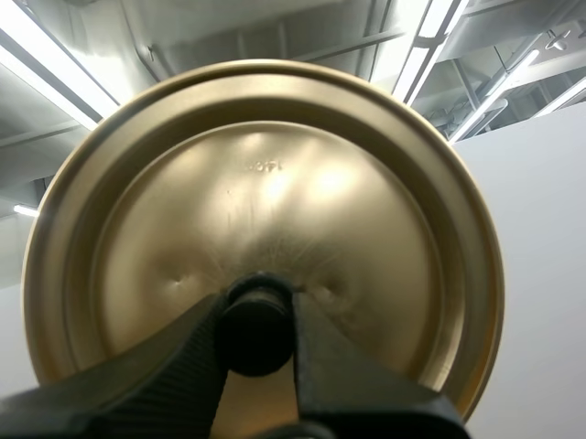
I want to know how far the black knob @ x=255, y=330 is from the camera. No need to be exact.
About 4 in.
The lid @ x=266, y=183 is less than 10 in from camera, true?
Yes.
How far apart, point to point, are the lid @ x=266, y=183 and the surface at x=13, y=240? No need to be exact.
About 134 in.
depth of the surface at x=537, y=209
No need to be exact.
About 18 in.
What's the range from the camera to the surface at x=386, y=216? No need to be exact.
About 6 in.
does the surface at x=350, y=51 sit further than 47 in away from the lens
Yes.
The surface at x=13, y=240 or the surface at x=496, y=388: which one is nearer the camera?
The surface at x=496, y=388.
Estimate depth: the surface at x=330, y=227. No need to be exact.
About 6 in.
